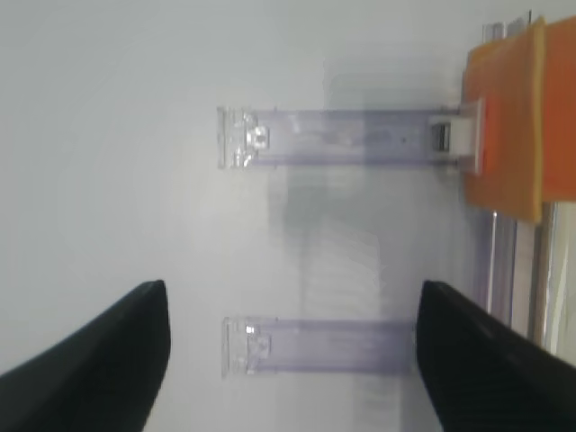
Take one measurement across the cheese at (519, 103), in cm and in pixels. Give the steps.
True span ≈ 8.3 cm
Edge pixels: (519, 33), (519, 219)
Apparent span = 219 - 33 = 186 px
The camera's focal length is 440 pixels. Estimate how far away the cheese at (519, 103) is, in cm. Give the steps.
Depth = focal length × true span / apparent span = 440 × 8.3 / 186 = 19.6 cm
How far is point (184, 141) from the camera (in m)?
0.29
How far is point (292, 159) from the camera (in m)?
0.29
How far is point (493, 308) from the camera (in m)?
0.29
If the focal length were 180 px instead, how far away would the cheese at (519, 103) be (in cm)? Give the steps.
Depth = focal length × true span / apparent span = 180 × 8.3 / 186 = 8.0 cm
